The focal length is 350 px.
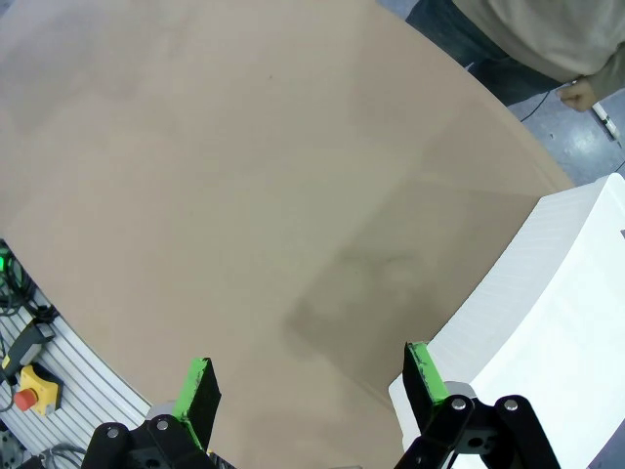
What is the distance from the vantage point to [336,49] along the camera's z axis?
1.290ft

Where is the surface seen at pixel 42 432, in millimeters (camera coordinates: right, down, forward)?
(-593, 417, 529)

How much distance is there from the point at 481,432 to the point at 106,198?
0.45m

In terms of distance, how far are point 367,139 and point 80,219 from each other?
1.245 feet

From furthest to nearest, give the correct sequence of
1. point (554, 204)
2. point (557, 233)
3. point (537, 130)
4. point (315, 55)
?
point (537, 130) → point (315, 55) → point (554, 204) → point (557, 233)

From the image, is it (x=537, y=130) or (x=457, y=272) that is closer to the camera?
(x=457, y=272)

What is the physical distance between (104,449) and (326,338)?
13.40 inches

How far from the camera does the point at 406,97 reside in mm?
395

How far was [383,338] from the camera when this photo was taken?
400 millimetres

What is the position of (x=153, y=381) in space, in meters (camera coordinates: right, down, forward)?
(-0.204, 0.179, 0.400)

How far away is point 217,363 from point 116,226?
21.1cm

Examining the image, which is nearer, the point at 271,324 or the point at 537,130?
the point at 271,324

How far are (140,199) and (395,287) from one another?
323 mm

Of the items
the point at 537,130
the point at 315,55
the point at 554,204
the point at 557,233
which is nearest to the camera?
the point at 557,233

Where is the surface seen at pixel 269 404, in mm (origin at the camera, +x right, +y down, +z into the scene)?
(-54, 198, 401)

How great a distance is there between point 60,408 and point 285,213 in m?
0.62

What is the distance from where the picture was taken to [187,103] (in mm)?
395

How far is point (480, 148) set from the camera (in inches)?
15.59

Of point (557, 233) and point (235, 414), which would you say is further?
point (235, 414)

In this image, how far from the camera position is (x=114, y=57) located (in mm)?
393

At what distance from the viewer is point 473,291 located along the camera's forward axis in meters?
0.40

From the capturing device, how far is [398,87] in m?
0.39

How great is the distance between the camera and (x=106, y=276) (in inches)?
15.68
